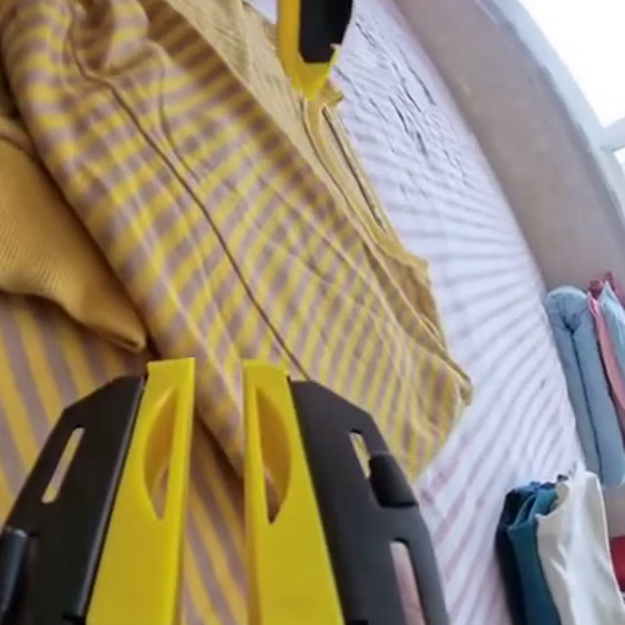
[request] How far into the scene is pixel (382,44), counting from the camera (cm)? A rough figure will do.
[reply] 116 centimetres or so.
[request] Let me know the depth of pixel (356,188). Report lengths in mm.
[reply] Around 544 millimetres.
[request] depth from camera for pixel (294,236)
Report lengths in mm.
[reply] Close to 376 millimetres.
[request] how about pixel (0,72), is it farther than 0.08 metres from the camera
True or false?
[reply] True.
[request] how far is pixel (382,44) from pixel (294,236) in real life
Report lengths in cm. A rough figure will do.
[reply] My estimate is 107 centimetres.
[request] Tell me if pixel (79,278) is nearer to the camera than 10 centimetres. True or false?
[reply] False.
